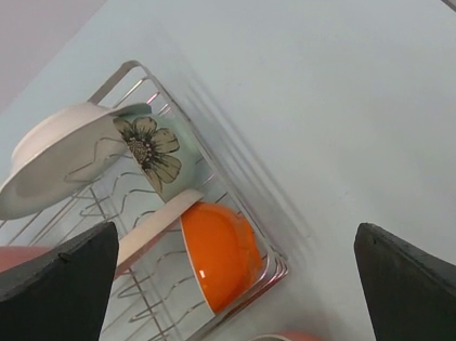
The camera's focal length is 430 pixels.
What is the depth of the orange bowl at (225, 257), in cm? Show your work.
True size: about 8.9 cm
Edges: (205, 202), (239, 295)
Size in pixels = sqrt((239 - 205)^2 + (295 - 202)^2) = 99 px
Distance = focal length * true size / size in pixels = 430 * 8.9 / 99 = 38.7 cm
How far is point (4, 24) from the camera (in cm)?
65.3
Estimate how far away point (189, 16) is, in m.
0.607
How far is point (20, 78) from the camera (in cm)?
74.0
